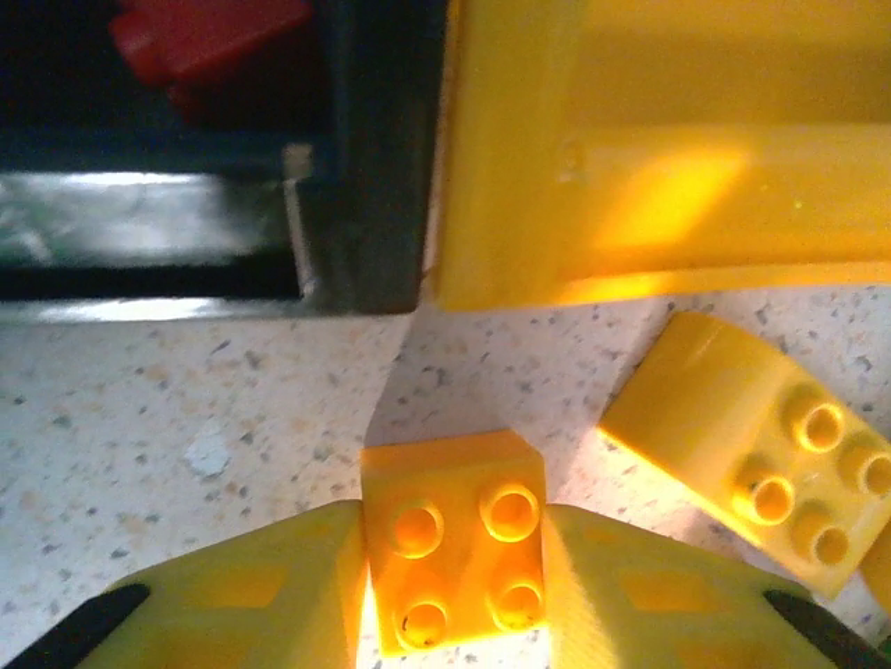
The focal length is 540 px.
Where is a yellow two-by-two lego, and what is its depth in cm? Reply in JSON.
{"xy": [446, 488], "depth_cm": 9.0}
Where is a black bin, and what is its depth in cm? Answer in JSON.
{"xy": [365, 167], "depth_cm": 5.4}
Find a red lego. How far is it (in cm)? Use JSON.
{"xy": [209, 35], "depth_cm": 6.5}
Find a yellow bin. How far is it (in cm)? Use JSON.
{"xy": [655, 154], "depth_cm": 6.3}
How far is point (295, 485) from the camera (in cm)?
10.5
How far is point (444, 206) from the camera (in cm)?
6.0
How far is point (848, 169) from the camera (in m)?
0.069
